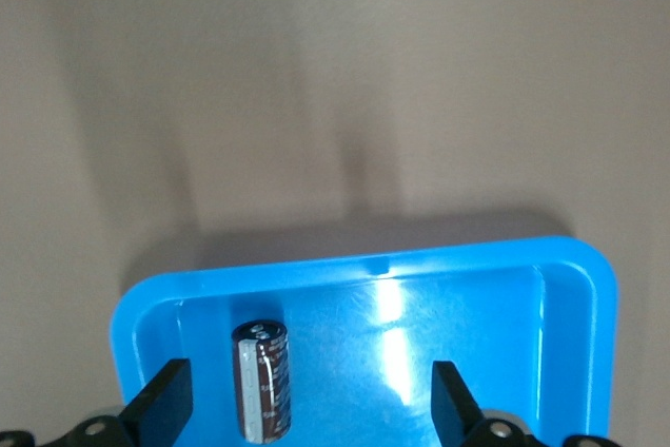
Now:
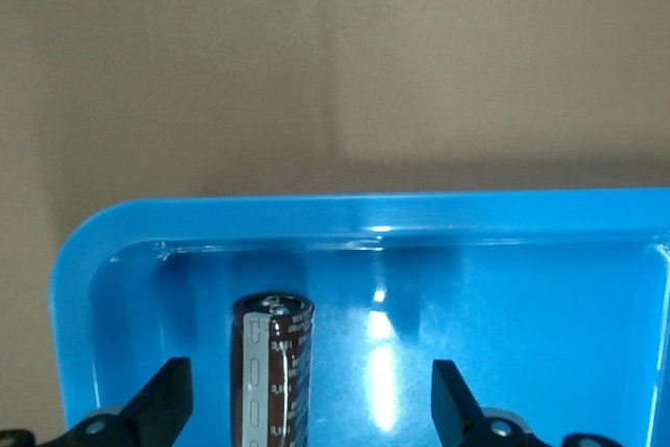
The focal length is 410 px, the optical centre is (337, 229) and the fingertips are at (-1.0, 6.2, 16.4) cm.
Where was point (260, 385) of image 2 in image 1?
[254, 386]
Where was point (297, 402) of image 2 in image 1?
[279, 395]
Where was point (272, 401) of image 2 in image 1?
[262, 395]
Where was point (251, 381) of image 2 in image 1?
[247, 384]
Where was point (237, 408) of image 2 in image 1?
[240, 402]
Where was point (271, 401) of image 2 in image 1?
[262, 395]
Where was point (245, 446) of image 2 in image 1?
[248, 426]
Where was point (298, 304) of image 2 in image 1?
[276, 329]
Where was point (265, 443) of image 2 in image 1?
[261, 423]
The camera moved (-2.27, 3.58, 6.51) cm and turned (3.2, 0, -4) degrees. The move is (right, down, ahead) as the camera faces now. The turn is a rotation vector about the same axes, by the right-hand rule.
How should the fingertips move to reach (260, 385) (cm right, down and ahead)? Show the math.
In image 1: (254, 386)
Lens distortion: small
With the camera's turn undone = (254, 386) rotated by (-3.2, 0, 4) degrees = (240, 406)
Shift in y = 406 − 385 = 21 px
Pixels from centre = 406 − 229 = 177 px
Depth = (focal length × move down − pixels from centre × move ahead) ÷ shift = (410 × 3.58 − 177 × 6.51) ÷ 21 = (1467.8 − 1152.27) ÷ 21 = 315.53 ÷ 21 = 15.0 cm
Right of the camera = (x − centre x) × depth ÷ focal length = (260 − 337) × 15.0 ÷ 410 = -2.8 cm
Down from the camera = (y − centre y) × depth ÷ focal length = (385 − 229) × 15.0 ÷ 410 = 5.7 cm
Offset = (right, down, depth) − fingertips = (-2.8, 5.7, 15.0) − (-1.0, 6.2, 16.4) = (-1.8, -0.5, -1.4) cm
If I closed now, would that point be between the fingertips? yes
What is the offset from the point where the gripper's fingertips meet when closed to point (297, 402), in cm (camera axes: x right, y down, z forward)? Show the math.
In image 1: (279, 395)
Lens distortion: small
With the camera's turn undone = (279, 395) rotated by (-3.2, 0, 4) degrees = (265, 418)
Shift in x = 265 − 297 = -32 px
Pixels from centre = 265 − 337 = -72 px
Depth = (focal length × move right − pixels from centre × move ahead) ÷ shift = (410 × (-2.27) − (-72) × 6.51) ÷ (-32) = (-930.7 − (-468.72)) ÷ (-32) = -461.98 ÷ (-32) = 14.4 cm
Right of the camera = (x − centre x) × depth ÷ focal length = (297 − 337) × 14.4 ÷ 410 = -1.4 cm
Down from the camera = (y − centre y) × depth ÷ focal length = (402 − 229) × 14.4 ÷ 410 = 6.1 cm
Offset = (right, down, depth) − fingertips = (-1.4, 6.1, 14.4) − (-1.0, 6.2, 16.4) = (-0.4, -0.1, -2.0) cm
If I closed now, would that point be between the fingertips? yes
